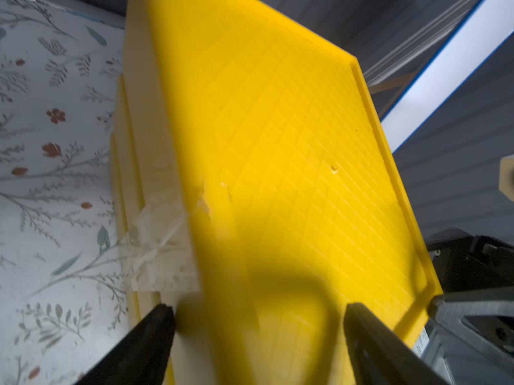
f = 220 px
In a straight line, how far is the pulled-out lowest yellow plastic drawer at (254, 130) from the fingertips in mm?
76 millimetres
